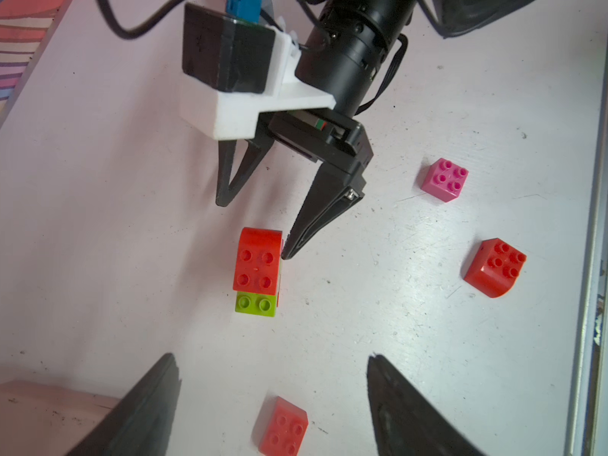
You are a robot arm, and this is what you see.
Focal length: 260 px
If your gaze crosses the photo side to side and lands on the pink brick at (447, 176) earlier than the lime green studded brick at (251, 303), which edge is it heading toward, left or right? left
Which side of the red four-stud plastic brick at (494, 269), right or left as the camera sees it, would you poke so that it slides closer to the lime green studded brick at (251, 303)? right
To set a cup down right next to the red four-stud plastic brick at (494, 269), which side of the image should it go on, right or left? right
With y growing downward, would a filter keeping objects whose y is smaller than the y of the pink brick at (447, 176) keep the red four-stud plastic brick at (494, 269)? no
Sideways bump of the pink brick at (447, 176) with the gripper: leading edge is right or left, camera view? right
